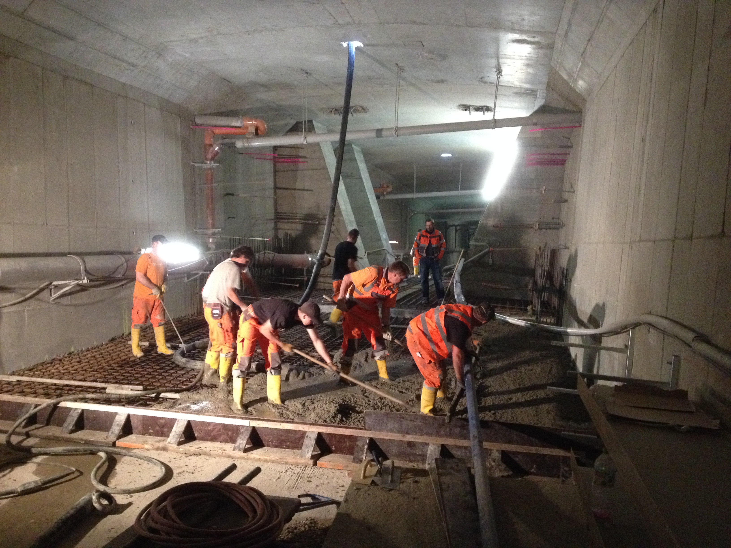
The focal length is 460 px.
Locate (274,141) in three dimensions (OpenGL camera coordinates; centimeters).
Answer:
(-200, 293, -1021)

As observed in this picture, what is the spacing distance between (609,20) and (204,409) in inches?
231

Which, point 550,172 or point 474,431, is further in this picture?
point 550,172

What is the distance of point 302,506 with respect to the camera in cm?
338

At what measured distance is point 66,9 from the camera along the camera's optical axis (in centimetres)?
586

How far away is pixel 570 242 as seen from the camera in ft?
26.6

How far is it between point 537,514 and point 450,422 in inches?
53.9

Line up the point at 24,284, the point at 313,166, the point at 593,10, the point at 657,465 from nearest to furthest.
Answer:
the point at 657,465 → the point at 593,10 → the point at 24,284 → the point at 313,166

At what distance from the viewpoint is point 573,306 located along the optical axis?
693cm

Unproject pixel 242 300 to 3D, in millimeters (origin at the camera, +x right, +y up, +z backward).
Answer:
(-1551, -329, -5832)

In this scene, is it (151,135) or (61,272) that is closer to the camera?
(61,272)

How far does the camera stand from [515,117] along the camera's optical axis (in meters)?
9.85

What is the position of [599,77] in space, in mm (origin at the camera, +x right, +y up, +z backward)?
(3142, 2648, -6211)

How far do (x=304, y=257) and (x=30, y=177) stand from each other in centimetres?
606

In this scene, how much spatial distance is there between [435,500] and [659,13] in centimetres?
408

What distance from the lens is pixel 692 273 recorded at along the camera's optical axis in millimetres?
2727

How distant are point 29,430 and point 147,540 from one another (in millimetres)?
2804

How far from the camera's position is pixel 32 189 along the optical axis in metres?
6.26

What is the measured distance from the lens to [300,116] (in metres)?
11.9

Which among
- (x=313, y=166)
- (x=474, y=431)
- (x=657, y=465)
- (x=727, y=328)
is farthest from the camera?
(x=313, y=166)

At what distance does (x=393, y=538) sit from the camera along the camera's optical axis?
2572 millimetres

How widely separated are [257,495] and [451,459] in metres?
1.38

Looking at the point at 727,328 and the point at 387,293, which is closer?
the point at 727,328
